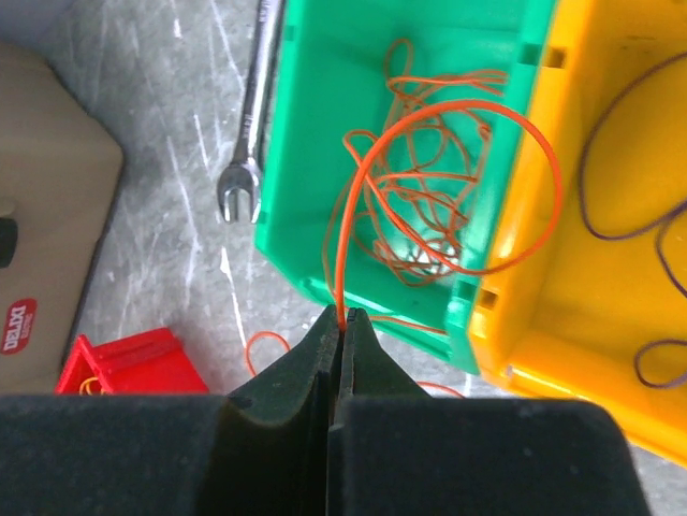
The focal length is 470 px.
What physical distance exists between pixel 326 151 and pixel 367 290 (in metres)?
0.080

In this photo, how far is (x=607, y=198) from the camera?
0.702 ft

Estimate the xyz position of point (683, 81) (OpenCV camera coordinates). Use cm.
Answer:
(14.5, -7.5, 19.1)

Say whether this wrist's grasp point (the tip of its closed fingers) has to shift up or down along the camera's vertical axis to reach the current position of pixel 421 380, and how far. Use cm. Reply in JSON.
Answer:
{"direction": "down", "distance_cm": 5.8}

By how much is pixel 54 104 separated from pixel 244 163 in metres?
0.217

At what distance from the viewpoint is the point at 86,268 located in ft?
1.608

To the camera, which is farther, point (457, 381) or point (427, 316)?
point (457, 381)

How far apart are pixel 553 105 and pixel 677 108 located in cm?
8.4

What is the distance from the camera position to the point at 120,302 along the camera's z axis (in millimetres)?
485

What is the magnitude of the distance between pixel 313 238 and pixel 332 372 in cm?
18.2

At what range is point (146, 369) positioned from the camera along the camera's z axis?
391 mm

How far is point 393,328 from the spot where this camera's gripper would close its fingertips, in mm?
105

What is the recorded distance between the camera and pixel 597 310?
22.3 centimetres

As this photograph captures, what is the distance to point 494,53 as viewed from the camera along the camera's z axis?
0.771 feet

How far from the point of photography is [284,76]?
0.221 meters

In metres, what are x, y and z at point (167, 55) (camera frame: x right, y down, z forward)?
(-0.146, -0.168, 0.391)

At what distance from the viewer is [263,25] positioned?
1.059 ft

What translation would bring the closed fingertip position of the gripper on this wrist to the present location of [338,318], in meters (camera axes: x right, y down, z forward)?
(-0.002, -0.002, -0.023)

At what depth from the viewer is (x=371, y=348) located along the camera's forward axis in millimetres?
103

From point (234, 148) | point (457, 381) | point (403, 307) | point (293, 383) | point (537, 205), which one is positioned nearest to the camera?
point (293, 383)

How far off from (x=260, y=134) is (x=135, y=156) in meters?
0.165

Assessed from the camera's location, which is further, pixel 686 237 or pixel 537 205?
pixel 686 237

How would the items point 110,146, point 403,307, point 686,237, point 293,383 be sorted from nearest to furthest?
point 293,383 < point 686,237 < point 403,307 < point 110,146

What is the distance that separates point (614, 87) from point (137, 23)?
1.269 ft

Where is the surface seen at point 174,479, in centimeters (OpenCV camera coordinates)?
(-1.1, 1.4, 3.0)

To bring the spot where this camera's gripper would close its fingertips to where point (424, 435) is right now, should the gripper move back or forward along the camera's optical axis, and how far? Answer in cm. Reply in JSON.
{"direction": "back", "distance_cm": 11.8}
